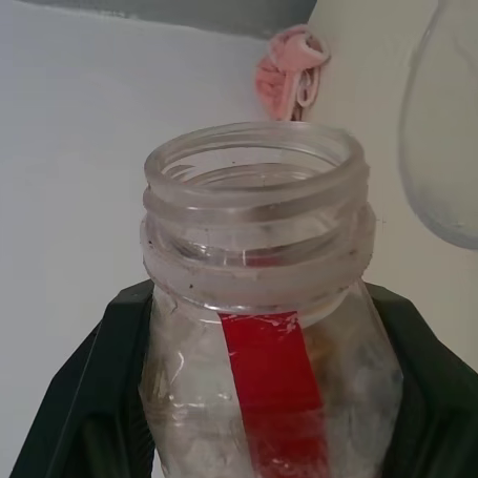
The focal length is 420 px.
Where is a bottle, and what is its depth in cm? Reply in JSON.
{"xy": [248, 419], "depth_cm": 6.2}
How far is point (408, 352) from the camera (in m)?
0.07
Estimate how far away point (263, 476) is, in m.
0.07
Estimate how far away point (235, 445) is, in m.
0.06
